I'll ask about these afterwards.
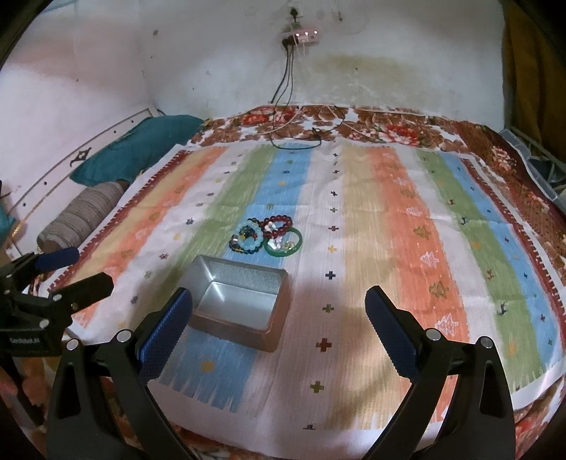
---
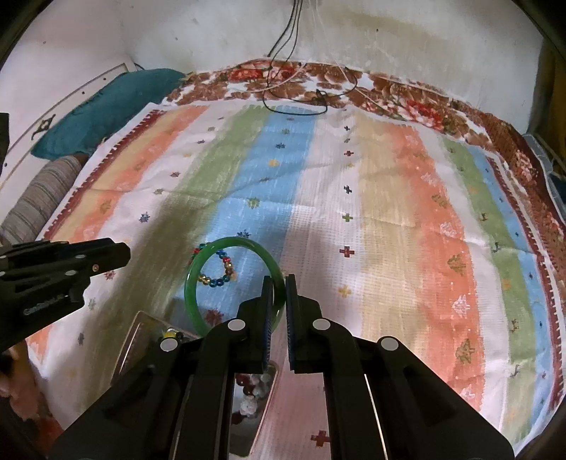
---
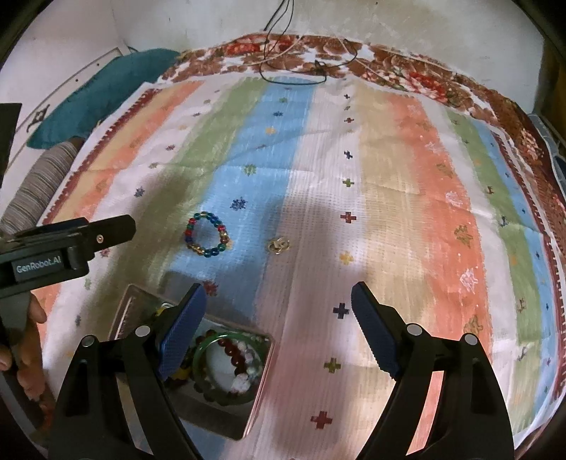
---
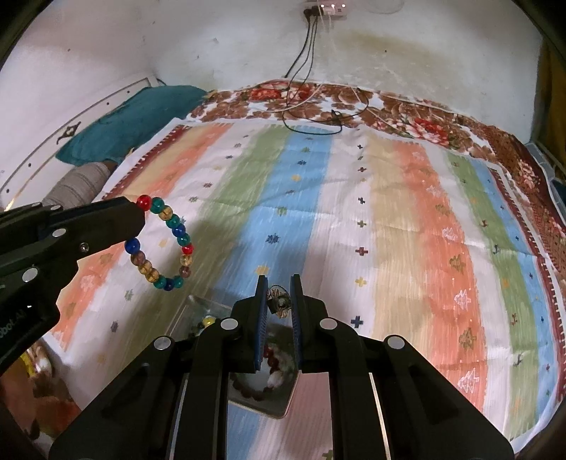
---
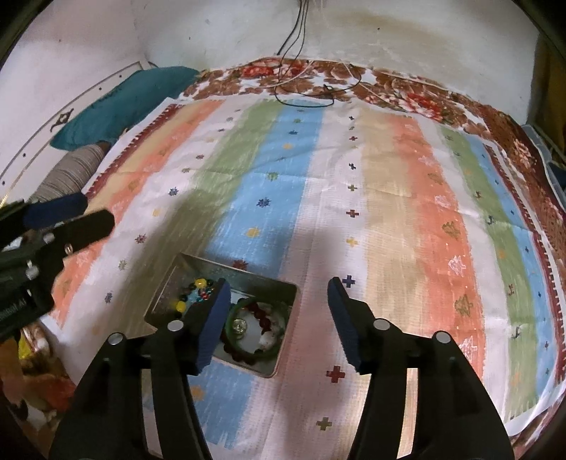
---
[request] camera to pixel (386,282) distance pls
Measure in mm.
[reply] 252 mm or so.
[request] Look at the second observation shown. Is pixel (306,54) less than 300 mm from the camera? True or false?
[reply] False.
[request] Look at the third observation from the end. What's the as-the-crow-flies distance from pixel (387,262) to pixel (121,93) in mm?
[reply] 895 mm
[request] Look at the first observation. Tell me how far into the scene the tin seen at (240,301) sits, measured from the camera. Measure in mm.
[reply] Looks like 314 mm.
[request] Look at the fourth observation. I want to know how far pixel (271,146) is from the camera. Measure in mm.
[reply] 546 mm.
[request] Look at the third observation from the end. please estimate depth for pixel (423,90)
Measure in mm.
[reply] Its depth is about 469 mm.
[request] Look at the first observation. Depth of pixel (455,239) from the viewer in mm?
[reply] 349 mm from the camera.
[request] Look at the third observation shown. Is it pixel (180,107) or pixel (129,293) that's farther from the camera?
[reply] My answer is pixel (180,107).
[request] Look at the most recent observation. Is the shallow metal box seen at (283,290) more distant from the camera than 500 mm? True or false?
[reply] False.
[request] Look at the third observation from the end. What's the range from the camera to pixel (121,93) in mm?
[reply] It's roughly 484 mm from the lens.
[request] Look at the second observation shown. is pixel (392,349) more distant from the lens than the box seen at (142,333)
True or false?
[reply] False.
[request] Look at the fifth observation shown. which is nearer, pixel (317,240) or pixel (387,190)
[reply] It looks like pixel (317,240) is nearer.
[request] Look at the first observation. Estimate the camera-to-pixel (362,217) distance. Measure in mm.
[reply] 424 mm, roughly.
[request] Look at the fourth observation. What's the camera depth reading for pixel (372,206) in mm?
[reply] Around 379 mm.
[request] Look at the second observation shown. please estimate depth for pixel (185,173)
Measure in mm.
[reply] About 383 mm.
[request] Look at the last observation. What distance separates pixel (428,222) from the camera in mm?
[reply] 305 mm, roughly.
